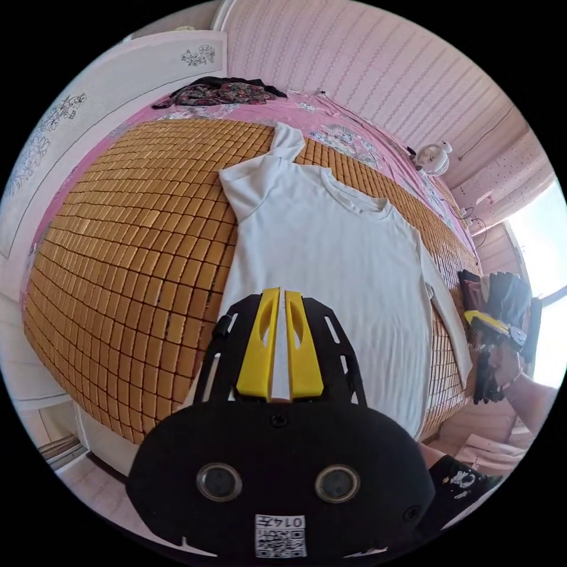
What's the distance to pixel <309, 279> from the camera position?
approx. 24.6 centimetres

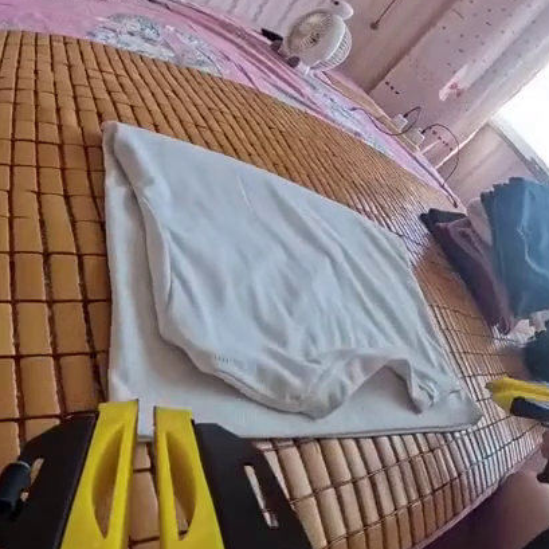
What's the distance to pixel <16, 291> from the camera position?
approx. 19.8 centimetres

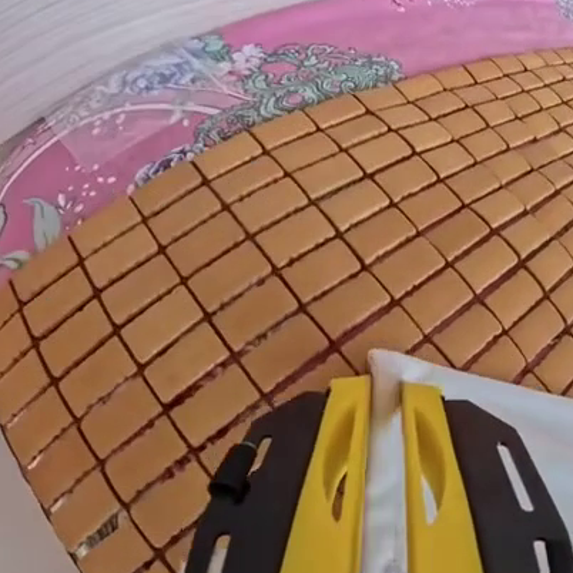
What's the distance to pixel <195, 244> from the camera position?
approx. 20.4 centimetres

